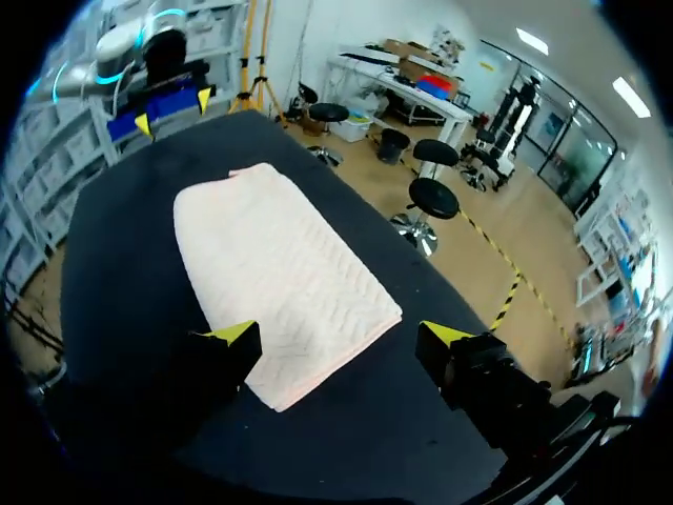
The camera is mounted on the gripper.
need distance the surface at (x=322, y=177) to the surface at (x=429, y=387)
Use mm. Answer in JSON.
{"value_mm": 413}
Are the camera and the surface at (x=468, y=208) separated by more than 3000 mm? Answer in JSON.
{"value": false}
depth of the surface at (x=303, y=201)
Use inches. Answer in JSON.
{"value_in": 14.7}
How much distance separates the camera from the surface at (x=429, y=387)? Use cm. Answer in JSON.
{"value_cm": 23.1}
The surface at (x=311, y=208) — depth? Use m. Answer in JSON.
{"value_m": 0.368}
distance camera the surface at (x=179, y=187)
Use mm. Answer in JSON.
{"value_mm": 359}
